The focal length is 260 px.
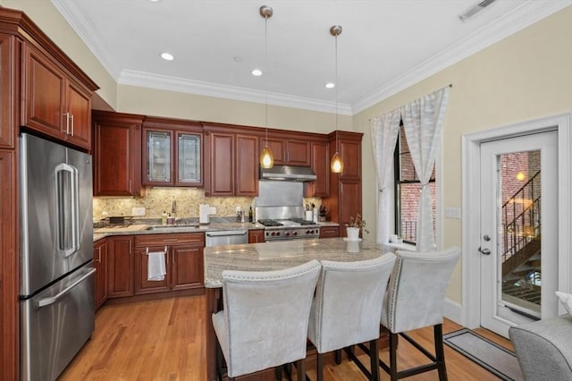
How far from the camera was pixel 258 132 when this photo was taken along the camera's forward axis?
4266mm

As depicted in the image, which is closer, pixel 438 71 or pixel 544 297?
pixel 544 297

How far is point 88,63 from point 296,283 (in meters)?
3.27

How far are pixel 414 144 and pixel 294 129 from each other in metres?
2.14

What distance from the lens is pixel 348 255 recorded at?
2.12 meters

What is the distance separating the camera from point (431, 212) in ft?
10.6

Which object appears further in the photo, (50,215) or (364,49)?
(364,49)

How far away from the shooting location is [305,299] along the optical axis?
1.45 meters

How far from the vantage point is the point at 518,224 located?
8.34 feet

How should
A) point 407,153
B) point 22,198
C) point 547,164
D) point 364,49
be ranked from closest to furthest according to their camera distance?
point 22,198 → point 547,164 → point 364,49 → point 407,153

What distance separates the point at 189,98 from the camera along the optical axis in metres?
4.11

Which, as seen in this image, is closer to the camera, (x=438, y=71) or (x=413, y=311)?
(x=413, y=311)

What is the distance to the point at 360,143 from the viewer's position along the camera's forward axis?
15.4ft

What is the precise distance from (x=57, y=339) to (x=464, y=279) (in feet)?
12.6

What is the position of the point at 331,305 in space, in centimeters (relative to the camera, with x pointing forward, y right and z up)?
(154, 27, -69)

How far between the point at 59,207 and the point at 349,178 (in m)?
3.90

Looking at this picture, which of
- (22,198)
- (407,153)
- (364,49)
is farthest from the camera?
(407,153)

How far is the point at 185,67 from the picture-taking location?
358cm

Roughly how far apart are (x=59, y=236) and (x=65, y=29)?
76.8 inches

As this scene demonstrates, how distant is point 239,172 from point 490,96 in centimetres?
331

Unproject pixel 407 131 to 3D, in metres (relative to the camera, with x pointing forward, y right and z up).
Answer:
(3.52, 1.68, 0.81)

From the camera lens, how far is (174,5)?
7.86ft

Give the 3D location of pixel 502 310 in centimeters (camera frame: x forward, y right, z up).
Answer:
(266, 225, -125)
